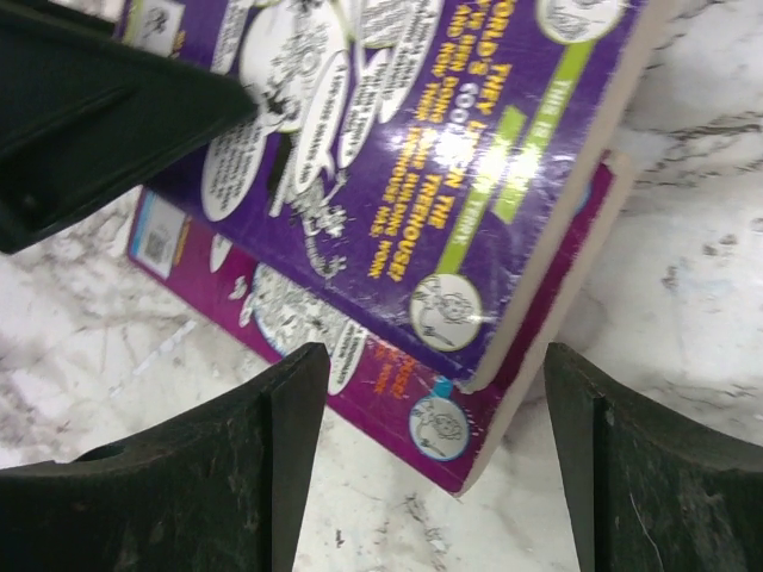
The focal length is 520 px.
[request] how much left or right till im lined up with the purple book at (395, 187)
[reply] Left: 1.2 cm.
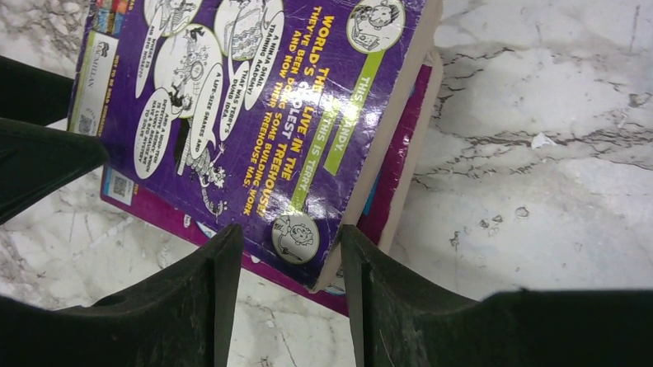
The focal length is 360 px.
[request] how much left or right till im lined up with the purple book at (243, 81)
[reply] Left: 2.1 cm.
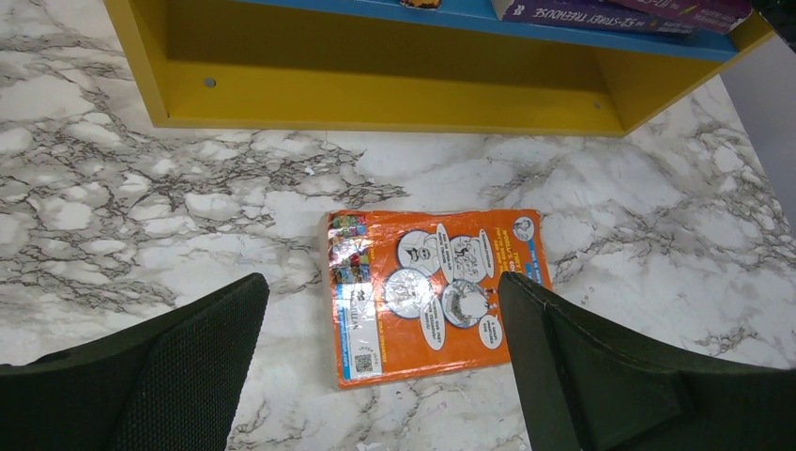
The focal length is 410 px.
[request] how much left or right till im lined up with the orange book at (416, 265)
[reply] Right: 2.0 cm.
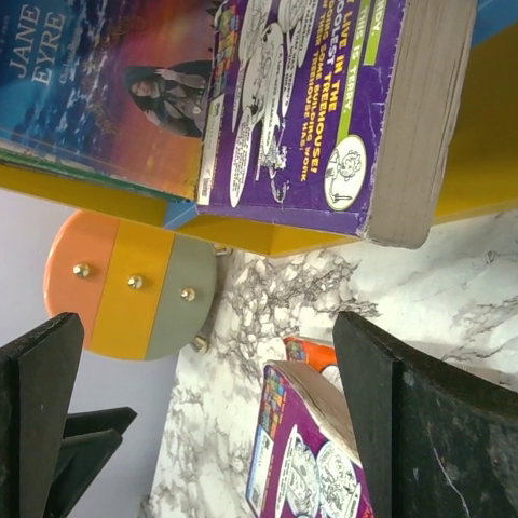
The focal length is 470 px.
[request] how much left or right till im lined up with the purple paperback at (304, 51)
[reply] Right: 3.8 cm.
